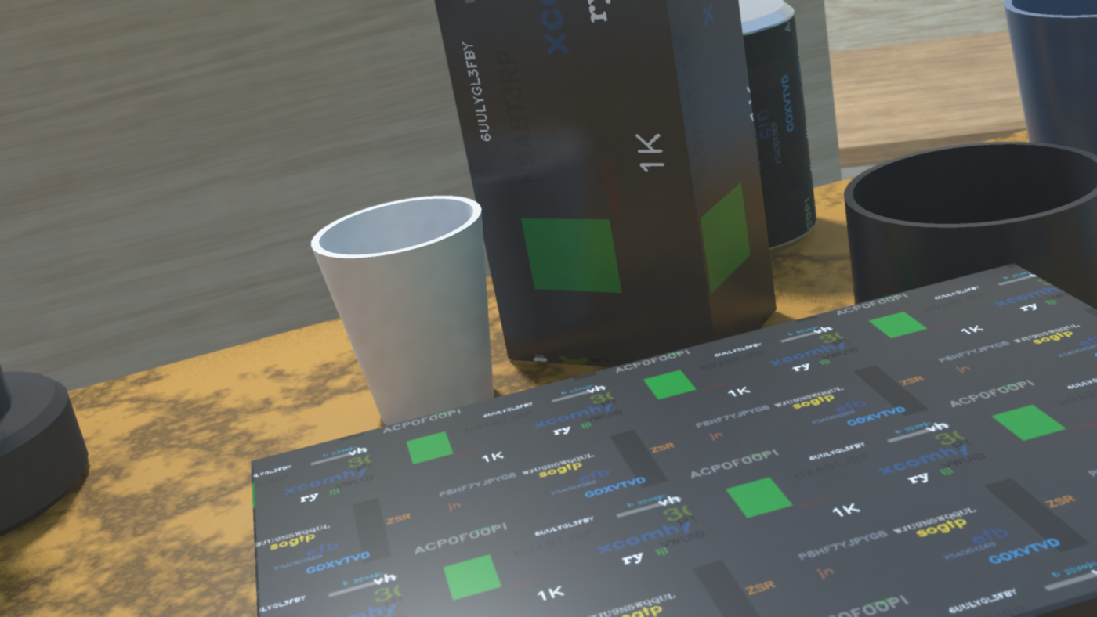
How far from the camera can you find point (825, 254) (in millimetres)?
626

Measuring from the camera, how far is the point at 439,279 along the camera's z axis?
0.501 metres

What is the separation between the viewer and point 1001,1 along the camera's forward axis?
3.103 metres

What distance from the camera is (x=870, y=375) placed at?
354 millimetres

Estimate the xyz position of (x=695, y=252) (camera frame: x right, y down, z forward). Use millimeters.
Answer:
(55, -21, 510)

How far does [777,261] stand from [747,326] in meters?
0.087

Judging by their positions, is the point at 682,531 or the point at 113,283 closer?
the point at 682,531

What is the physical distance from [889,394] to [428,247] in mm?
203

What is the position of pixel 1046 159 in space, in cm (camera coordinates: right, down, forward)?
(17.5, -5.2, 47.8)

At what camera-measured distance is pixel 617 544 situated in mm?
301

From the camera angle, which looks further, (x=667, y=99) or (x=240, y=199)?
(x=240, y=199)

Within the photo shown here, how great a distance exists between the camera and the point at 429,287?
500 mm

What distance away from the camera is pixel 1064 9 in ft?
1.915

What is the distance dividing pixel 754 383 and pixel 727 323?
0.171 meters

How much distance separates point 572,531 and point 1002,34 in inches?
61.54

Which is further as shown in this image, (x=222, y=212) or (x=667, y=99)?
(x=222, y=212)

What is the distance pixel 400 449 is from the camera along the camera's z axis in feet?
1.191
